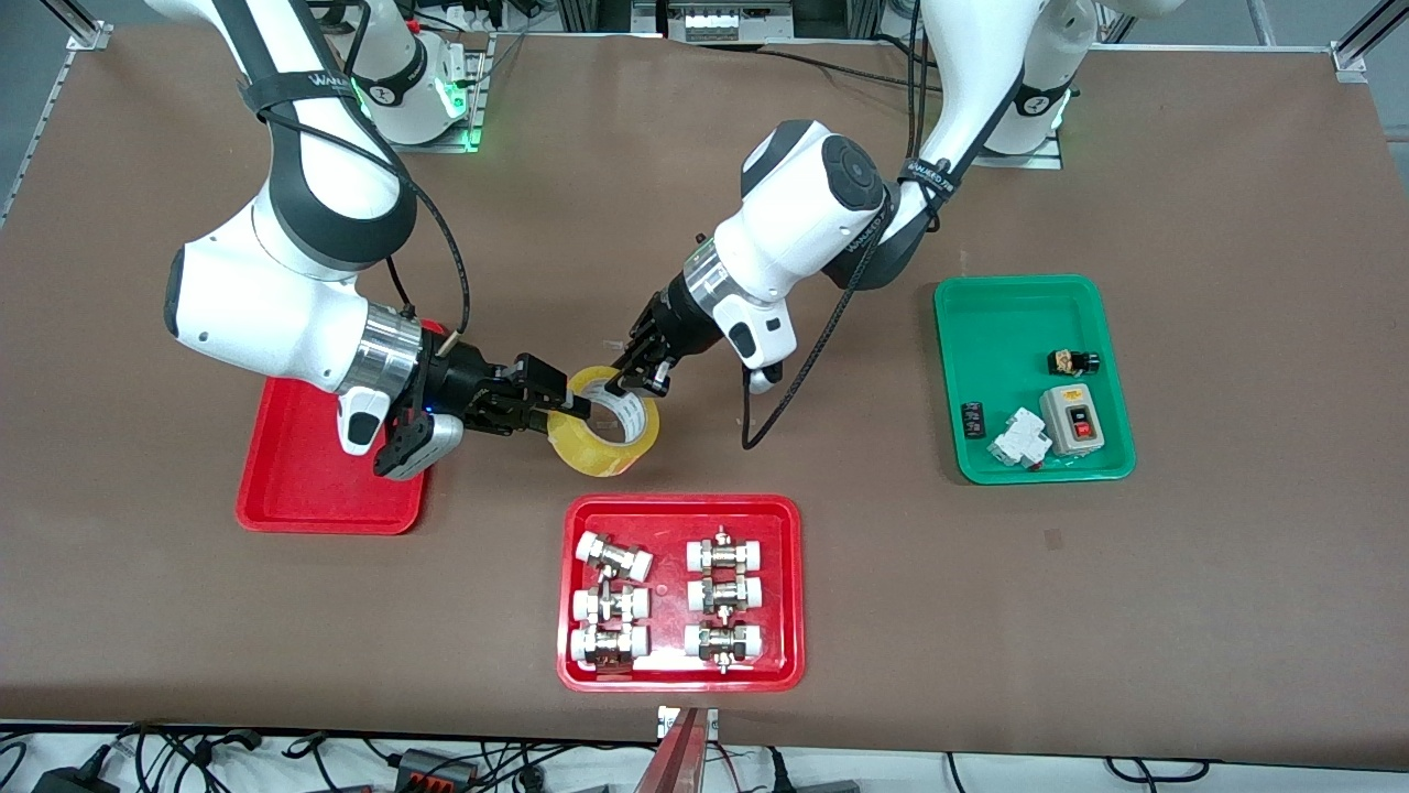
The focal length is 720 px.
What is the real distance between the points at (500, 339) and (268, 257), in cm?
57.5
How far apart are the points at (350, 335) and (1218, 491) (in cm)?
117.8
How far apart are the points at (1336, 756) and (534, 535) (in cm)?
113.3
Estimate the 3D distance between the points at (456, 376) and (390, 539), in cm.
50.4
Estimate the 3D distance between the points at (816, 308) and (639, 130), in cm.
45.2
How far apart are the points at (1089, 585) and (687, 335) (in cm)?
74.0
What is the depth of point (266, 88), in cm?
50.6
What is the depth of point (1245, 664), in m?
0.994
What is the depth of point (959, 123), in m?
0.652
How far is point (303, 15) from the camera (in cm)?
53.3
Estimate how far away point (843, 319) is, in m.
1.160
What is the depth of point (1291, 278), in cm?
118.4
